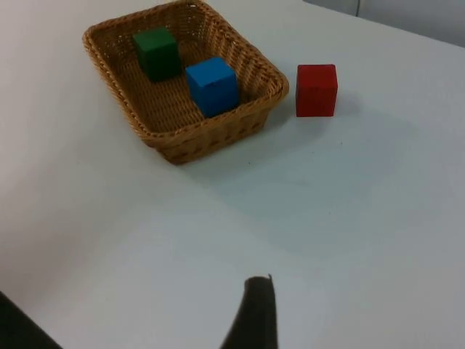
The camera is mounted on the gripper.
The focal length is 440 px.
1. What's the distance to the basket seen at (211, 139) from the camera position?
52.7 cm.
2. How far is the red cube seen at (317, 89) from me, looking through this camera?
55.6 cm.
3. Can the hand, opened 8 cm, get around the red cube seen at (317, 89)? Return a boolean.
True
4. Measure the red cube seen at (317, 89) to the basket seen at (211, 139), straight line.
15.0 cm.
